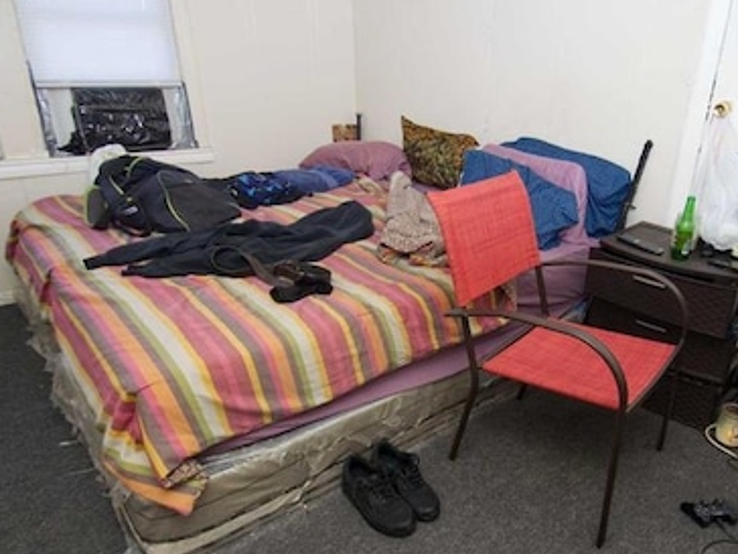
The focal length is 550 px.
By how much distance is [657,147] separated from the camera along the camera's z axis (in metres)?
2.28

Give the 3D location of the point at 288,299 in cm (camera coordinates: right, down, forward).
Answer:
(-24, 7, 179)

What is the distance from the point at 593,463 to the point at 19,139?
10.4 feet

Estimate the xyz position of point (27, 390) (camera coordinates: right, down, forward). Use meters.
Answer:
(-1.36, 0.47, 2.46)

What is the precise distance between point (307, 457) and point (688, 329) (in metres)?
1.41

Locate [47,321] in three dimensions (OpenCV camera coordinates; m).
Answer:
(-1.18, 0.17, 2.27)

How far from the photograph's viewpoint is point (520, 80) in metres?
2.80

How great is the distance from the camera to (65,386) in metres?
2.12

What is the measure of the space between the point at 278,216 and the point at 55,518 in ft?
4.79

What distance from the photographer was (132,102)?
336 cm

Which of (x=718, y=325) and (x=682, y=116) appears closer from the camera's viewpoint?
(x=718, y=325)

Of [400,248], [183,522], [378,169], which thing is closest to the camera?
[183,522]

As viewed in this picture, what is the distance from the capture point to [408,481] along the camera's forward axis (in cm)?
174

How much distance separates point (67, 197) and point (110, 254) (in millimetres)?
1142

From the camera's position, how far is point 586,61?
2472 mm

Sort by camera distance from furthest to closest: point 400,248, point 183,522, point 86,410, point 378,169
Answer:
point 378,169 > point 400,248 > point 86,410 > point 183,522

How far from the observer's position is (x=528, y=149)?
106 inches

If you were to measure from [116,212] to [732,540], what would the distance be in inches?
104

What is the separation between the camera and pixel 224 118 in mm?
3582

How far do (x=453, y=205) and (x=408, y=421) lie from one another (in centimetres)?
80

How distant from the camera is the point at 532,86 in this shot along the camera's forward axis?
9.01 feet

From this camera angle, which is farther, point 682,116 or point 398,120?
point 398,120

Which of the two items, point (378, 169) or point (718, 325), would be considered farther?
point (378, 169)
